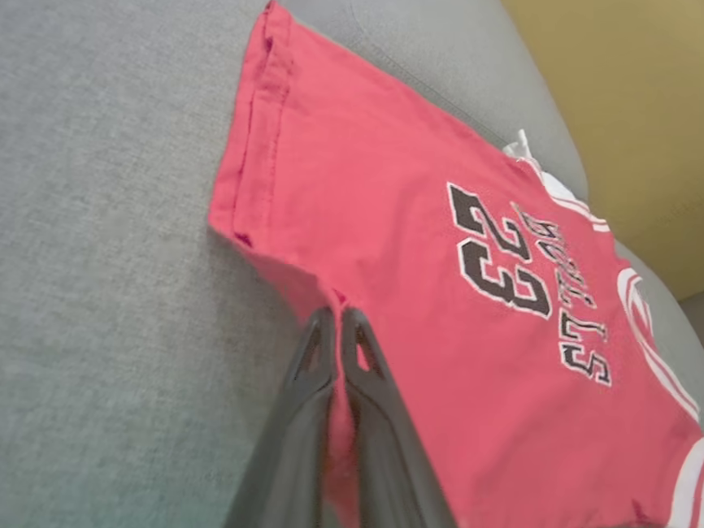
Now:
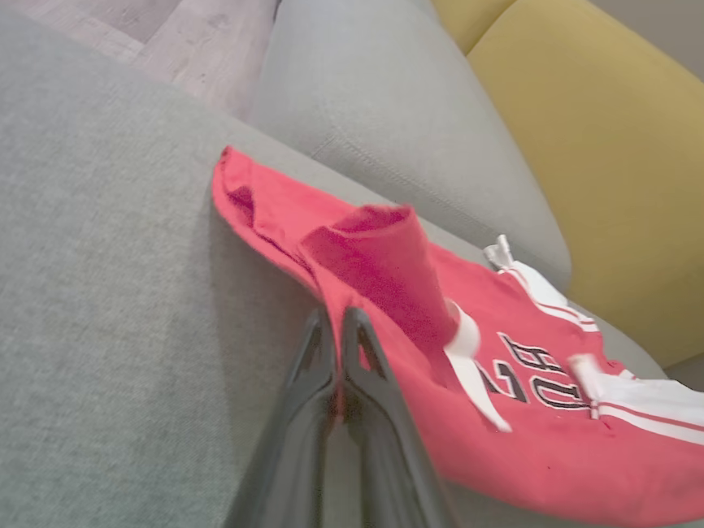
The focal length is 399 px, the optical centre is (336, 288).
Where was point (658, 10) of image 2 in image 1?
out of view
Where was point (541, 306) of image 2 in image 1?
[556, 199]
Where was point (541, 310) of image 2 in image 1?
[556, 202]
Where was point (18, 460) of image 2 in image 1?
[110, 174]
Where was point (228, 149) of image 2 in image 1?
[271, 2]
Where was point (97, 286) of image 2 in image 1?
[162, 76]
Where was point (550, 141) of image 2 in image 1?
[578, 73]
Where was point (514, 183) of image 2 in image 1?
[537, 105]
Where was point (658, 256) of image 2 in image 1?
[678, 181]
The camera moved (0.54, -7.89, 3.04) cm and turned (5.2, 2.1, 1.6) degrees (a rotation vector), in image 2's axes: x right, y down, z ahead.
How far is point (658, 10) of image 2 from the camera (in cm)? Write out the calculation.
Same point in image 1: out of view, so can't triangulate
Depth ≈ 113.4 cm
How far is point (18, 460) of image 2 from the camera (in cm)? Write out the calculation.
Same point in image 1: (110, 174)
Lens distortion: too large to triangulate
Depth ≈ 11.6 cm
